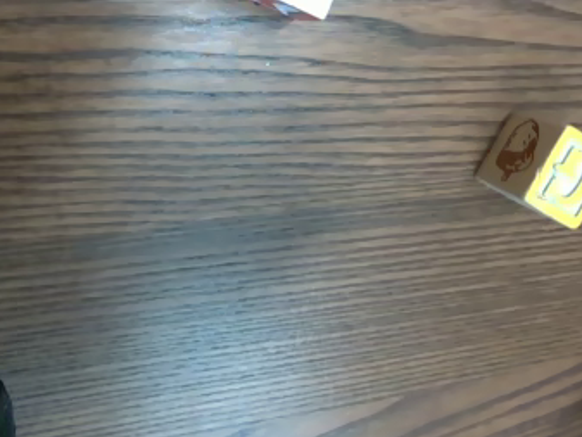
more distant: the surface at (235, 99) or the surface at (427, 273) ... The surface at (427, 273).
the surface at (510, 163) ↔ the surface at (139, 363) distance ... 155 mm.
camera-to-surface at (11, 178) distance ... 174 mm.
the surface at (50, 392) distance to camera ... 201 mm.
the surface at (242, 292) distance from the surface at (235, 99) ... 71 mm.
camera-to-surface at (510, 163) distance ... 204 mm.
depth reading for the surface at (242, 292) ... 209 mm.
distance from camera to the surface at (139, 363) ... 207 mm.
